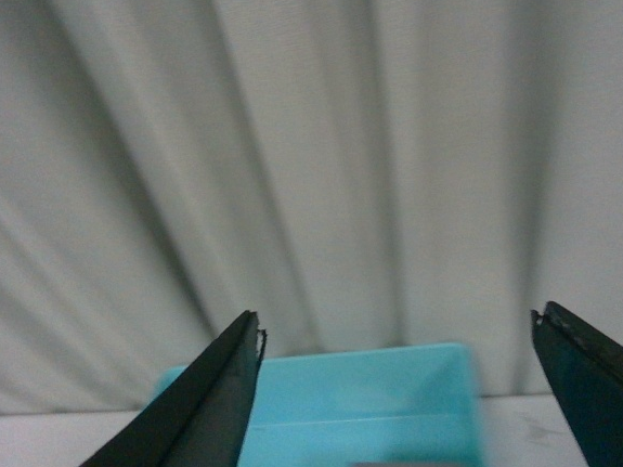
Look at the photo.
How far is it, along the gripper's heading, from the fingertips to the blue box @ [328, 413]? Give it in cm. Answer in a sentence. Answer: The blue box lies ahead of the gripper tips, along the gripper axis, by 22.2 cm.
How much up or down, in gripper terms, separates the jaws' aim from the blue box? Give it in cm. Answer in a sentence. Answer: To line the gripper up with the blue box in its own frame, it must move 34.7 cm down.
You're trying to reach the blue box. Move left or right? Answer in a sentence. Answer: Relative to the gripper, the blue box is on the left.
